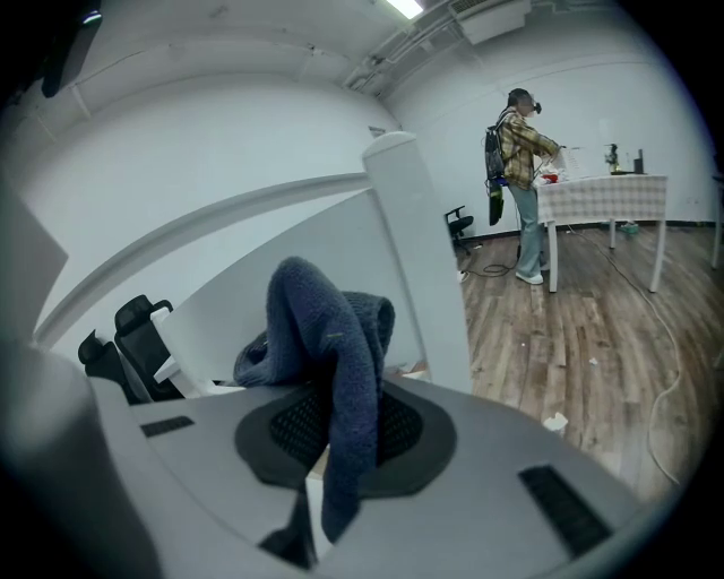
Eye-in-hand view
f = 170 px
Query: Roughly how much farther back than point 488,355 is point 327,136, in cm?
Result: 73 cm.
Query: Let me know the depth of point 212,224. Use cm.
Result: 105 cm.
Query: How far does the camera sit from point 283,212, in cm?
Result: 140 cm.
